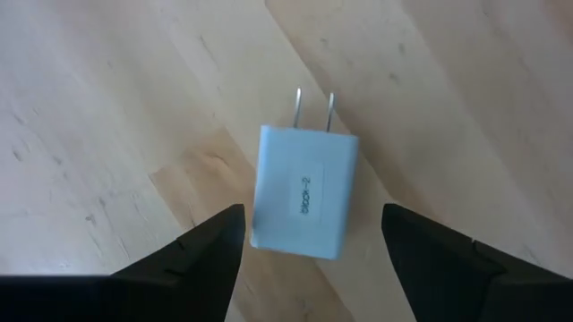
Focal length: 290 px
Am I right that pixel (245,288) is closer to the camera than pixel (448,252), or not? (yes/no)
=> No.
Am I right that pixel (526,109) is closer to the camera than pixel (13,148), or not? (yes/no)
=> Yes.
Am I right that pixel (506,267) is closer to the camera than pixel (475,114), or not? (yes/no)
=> Yes.
